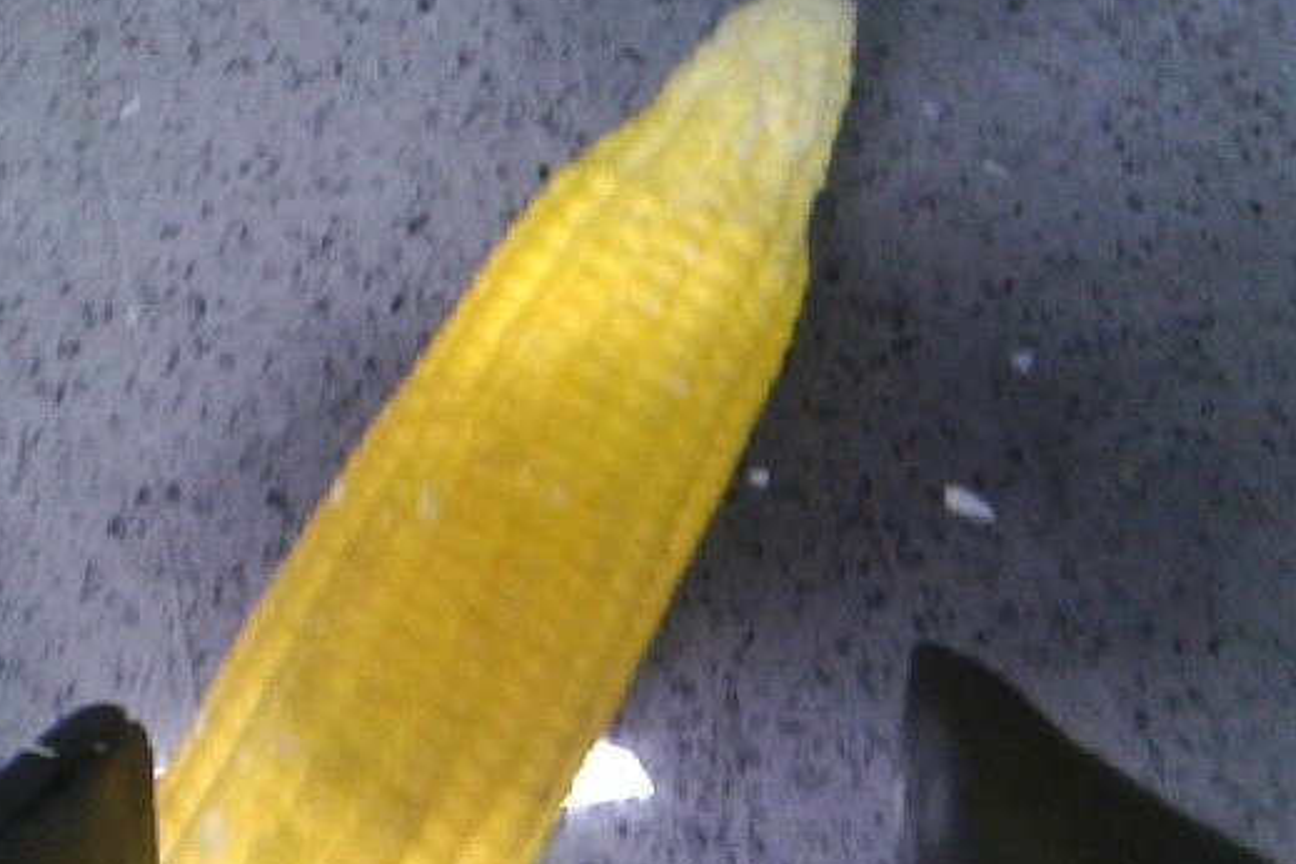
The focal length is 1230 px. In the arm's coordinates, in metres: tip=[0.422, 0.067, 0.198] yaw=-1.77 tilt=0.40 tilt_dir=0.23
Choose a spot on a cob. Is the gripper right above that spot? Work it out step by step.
Cob: pixel (508, 553)
Going straight down, the gripper lands at: (593, 705)
Error right in the picture ≈ -0.009 m
Error up in the picture ≈ 0.020 m
Picture right, in the arm's axes = (cos(yaw), sin(yaw)) = (cos(-1.77), sin(-1.77)) = (-0.198, -0.980)
Picture up, in the arm's axes = (-sin(yaw), cos(yaw)) = (0.980, -0.198)
Move = error right × picture right + error up × picture up = -0.009 × (-0.198, -0.980) + 0.020 × (0.980, -0.198) = (0.021, 0.005) m
New position = tip + move = (0.422, 0.067) + (0.021, 0.005) = (0.443, 0.072) m
Length of the move = √(0.021² + 0.005²) = 0.022 m
Lined up (within 0.02 m)? 0.022 ≥ 0.02, so no
